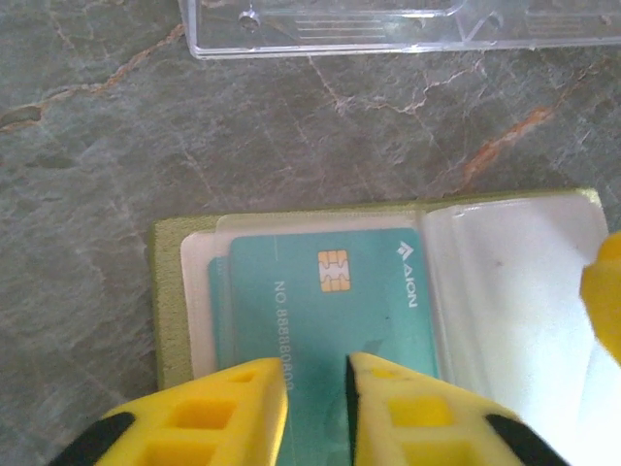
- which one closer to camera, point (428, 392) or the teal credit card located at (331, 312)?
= point (428, 392)
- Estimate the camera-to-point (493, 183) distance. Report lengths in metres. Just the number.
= 0.135
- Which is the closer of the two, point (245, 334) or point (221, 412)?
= point (221, 412)
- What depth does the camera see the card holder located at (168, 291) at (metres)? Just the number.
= 0.097
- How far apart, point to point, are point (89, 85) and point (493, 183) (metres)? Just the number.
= 0.131
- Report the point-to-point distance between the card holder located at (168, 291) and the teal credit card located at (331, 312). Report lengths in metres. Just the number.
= 0.042
